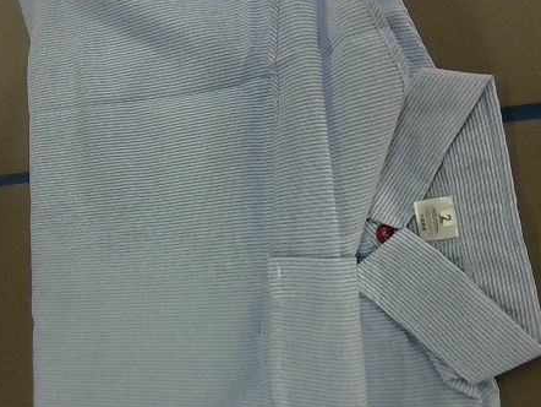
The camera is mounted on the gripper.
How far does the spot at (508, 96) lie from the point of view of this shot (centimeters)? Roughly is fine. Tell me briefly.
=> In camera coordinates, the spot at (508, 96) has a depth of 34 centimeters.
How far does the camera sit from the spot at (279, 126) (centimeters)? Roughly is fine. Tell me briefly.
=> The spot at (279, 126) lies at roughly 39 centimeters from the camera.
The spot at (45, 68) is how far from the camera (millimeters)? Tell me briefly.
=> The spot at (45, 68) is at a depth of 494 millimeters.
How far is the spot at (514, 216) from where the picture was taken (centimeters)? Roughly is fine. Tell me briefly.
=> The camera sees the spot at (514, 216) at a depth of 33 centimeters.
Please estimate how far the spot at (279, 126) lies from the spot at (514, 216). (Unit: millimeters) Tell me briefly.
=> A string stretched from the spot at (279, 126) to the spot at (514, 216) would measure 164 millimeters.
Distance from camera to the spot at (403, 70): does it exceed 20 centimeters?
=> yes
